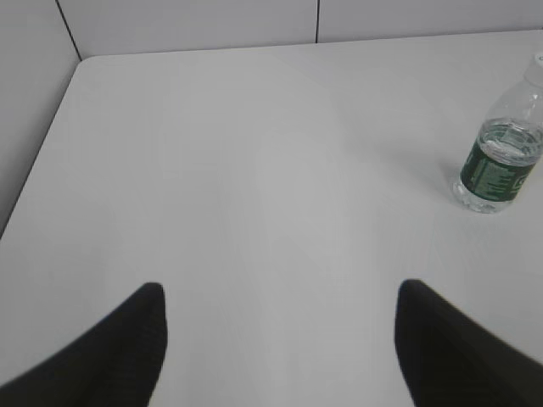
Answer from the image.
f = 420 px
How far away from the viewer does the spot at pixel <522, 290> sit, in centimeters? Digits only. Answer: 39.4
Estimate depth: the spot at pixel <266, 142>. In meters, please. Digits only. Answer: 0.556
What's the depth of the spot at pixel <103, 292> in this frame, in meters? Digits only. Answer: 0.412
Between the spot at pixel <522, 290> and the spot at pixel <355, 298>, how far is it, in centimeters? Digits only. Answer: 15.6
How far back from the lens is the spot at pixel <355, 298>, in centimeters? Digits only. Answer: 39.6
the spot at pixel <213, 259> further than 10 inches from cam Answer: yes
